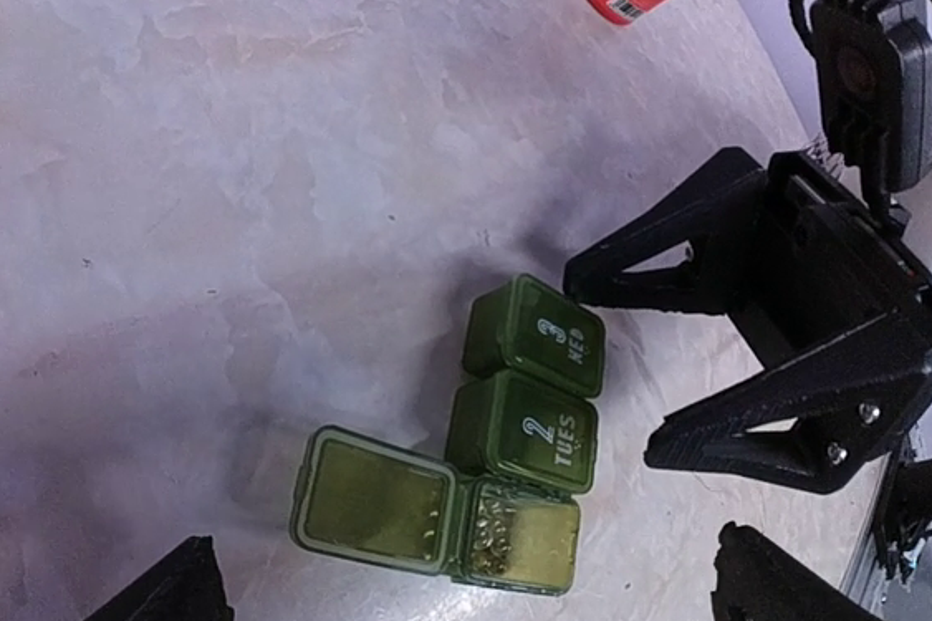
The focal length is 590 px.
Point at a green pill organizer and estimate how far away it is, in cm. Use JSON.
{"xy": [523, 327], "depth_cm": 16.0}
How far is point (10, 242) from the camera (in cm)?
10.6
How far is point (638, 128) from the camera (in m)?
0.295
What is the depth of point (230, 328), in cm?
13.6
